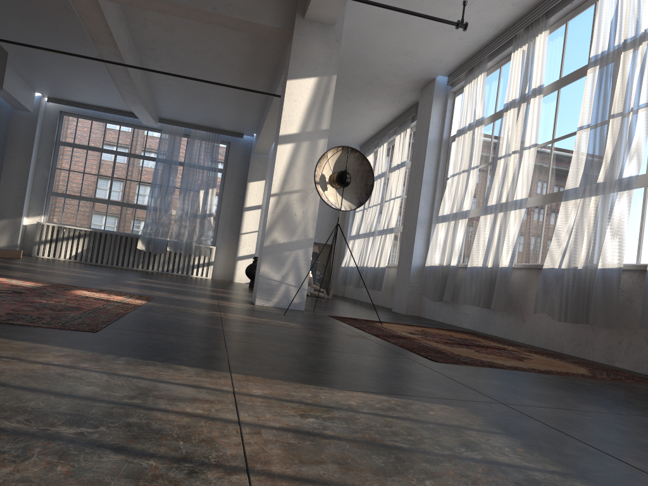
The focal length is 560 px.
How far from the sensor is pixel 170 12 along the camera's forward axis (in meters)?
6.81

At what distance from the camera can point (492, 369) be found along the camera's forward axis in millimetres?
3387

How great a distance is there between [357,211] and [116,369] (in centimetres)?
1246

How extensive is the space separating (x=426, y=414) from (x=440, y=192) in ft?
25.0

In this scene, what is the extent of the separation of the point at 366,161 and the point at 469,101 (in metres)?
2.96

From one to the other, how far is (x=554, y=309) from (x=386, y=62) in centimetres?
535

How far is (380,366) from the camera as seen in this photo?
9.47ft

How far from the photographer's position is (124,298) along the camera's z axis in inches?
193

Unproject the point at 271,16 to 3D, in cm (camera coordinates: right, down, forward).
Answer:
(-93, -290, 680)

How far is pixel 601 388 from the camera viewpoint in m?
3.21

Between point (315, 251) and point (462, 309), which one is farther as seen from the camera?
point (315, 251)

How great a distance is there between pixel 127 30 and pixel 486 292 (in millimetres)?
7003

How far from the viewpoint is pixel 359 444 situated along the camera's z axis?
145 centimetres

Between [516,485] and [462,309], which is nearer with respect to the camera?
[516,485]

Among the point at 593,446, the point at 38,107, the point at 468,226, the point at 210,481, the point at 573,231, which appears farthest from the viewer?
the point at 38,107

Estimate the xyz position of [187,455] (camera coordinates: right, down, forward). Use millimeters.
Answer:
(-342, 427, 1196)

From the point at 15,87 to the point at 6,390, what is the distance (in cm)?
1327

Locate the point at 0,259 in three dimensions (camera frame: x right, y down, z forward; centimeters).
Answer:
(-586, 8, 947)

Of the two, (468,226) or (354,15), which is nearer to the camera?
(354,15)

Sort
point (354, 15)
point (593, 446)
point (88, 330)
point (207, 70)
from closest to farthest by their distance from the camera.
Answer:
point (593, 446)
point (88, 330)
point (354, 15)
point (207, 70)

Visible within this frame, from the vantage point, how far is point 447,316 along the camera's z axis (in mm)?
8113

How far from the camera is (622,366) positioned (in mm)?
4649

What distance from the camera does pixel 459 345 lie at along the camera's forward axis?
15.3ft
